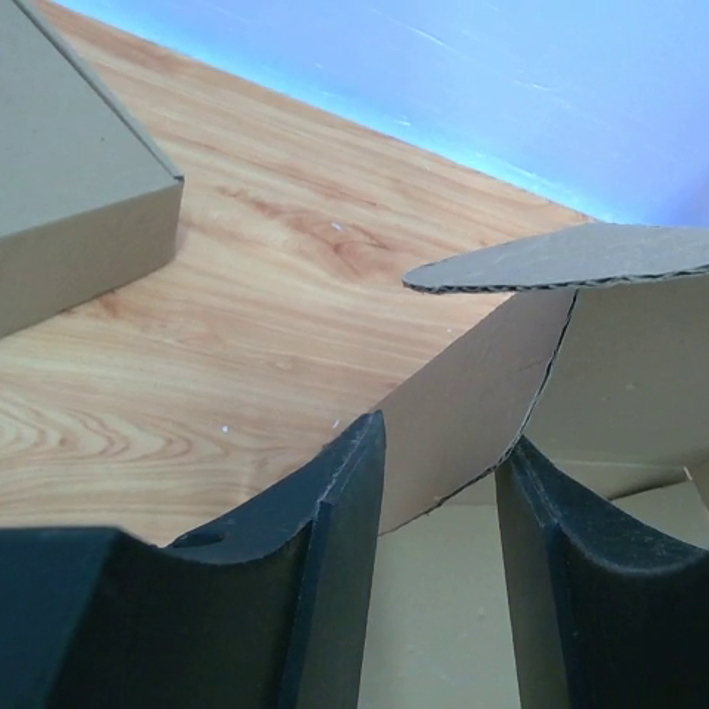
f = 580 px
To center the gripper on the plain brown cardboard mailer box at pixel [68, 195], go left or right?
left

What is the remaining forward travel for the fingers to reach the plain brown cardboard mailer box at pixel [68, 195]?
14.3 centimetres

